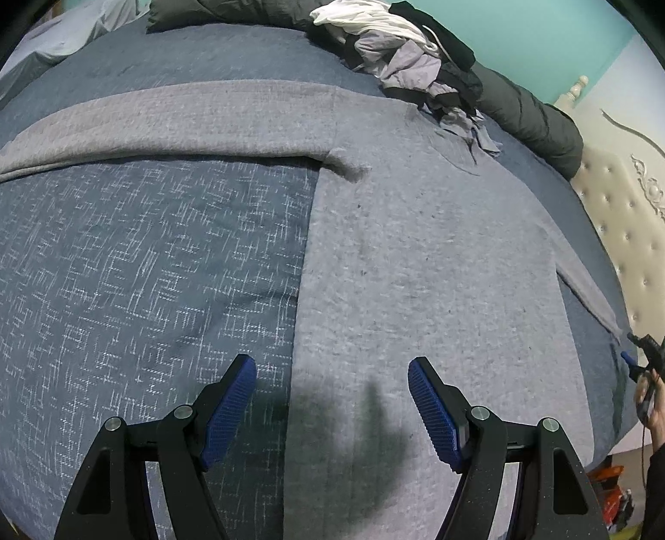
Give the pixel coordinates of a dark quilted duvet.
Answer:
(533, 118)

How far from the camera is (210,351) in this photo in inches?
5.72

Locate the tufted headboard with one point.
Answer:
(623, 217)

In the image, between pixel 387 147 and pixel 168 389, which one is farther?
pixel 387 147

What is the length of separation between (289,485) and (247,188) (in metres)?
0.224

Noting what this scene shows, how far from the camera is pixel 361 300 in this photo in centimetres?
19.8

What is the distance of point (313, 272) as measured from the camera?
0.196 metres

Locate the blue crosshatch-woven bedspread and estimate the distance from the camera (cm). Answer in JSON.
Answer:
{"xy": [137, 273], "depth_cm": 14.6}

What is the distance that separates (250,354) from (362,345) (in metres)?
0.077

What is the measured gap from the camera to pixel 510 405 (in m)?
0.197

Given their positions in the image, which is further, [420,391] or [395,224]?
[395,224]

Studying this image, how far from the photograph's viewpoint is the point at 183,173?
0.196 metres

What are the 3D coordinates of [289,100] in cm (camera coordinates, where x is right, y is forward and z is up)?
(-5.5, 28.9, 22.0)

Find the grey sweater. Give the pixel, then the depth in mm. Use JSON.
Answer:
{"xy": [417, 252], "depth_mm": 244}

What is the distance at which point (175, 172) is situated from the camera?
7.64 inches

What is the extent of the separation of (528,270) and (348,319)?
308 mm

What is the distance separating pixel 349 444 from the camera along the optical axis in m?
0.140

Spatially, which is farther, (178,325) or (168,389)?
(178,325)

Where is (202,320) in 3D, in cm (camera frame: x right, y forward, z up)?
(-8.3, 15.2, -3.1)

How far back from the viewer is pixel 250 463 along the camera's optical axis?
0.119 meters

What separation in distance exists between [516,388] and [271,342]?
0.250 metres
